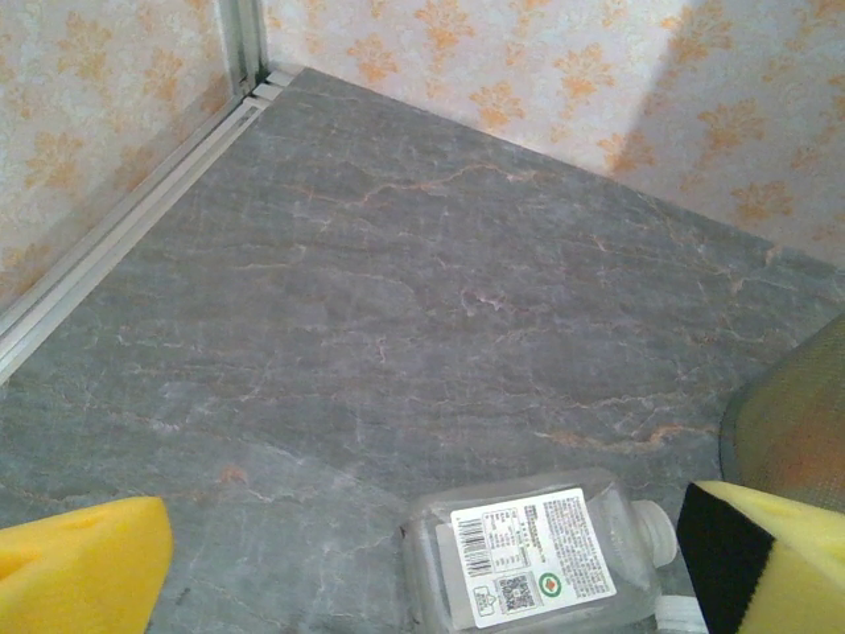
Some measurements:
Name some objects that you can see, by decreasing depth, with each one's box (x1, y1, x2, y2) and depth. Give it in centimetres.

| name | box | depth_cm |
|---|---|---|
| mesh basket | [721, 314, 845, 512] | 34.6 |
| white bottle cap | [631, 501, 679, 568] | 31.9 |
| clear plastic bottle | [403, 468, 677, 634] | 29.6 |

